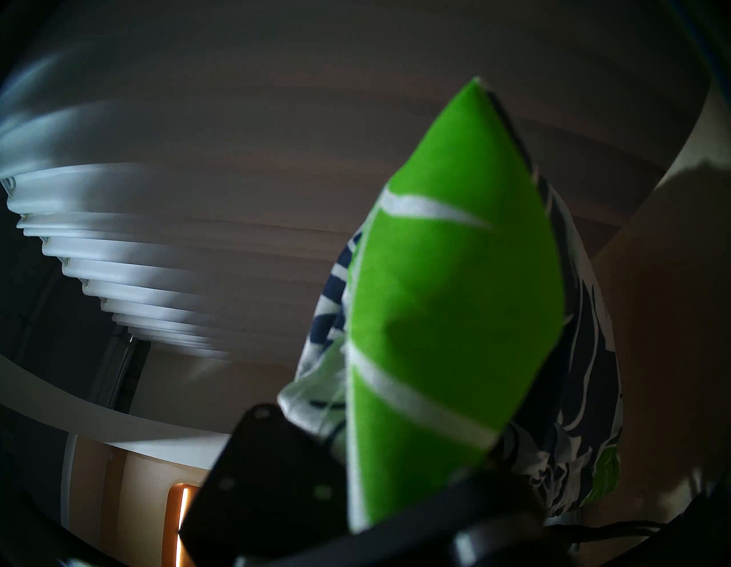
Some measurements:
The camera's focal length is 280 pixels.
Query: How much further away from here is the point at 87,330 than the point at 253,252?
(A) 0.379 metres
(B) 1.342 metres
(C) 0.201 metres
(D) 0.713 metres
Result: (D) 0.713 metres
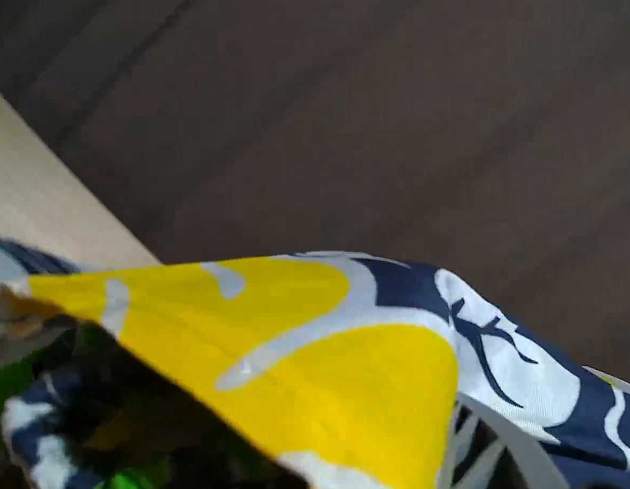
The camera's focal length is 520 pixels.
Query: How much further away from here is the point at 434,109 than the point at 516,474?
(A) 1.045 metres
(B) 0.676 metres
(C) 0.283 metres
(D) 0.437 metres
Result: (B) 0.676 metres
